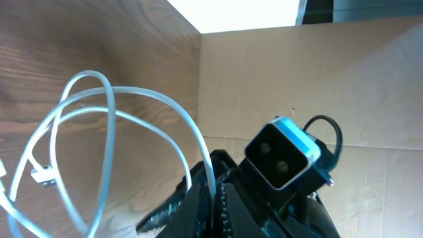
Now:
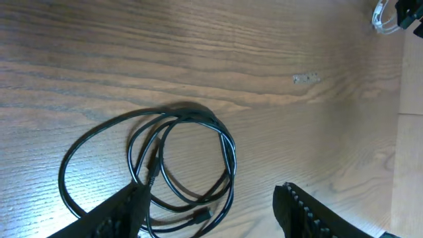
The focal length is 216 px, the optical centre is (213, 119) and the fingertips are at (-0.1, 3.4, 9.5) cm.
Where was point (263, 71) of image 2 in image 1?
[28, 97]
